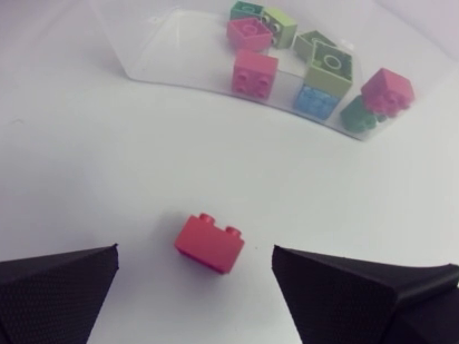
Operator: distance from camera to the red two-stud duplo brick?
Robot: 0.125 meters.
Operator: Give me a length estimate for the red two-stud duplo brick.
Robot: 0.032 meters.
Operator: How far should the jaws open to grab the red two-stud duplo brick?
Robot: 0.020 meters.
